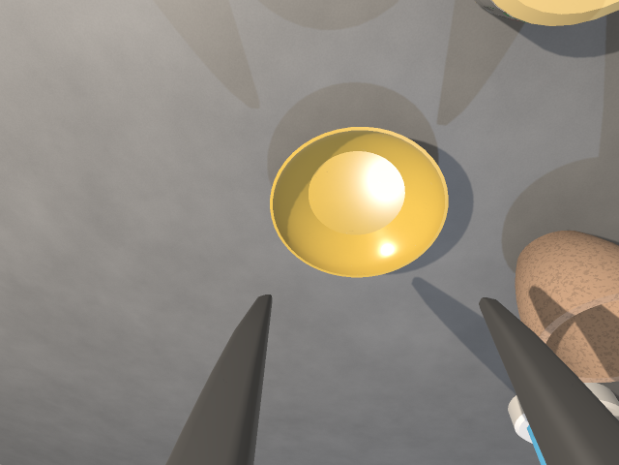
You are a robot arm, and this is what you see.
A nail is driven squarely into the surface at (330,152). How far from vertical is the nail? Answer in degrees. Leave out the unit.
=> 34
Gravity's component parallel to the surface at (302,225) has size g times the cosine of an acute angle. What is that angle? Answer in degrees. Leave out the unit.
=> 51
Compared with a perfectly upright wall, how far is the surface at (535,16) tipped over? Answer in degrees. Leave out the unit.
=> 45
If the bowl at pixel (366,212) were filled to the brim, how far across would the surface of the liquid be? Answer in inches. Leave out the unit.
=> 3.8
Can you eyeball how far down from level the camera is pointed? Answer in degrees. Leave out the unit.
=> 53
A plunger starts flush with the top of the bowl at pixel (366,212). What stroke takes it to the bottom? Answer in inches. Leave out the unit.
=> 0.7
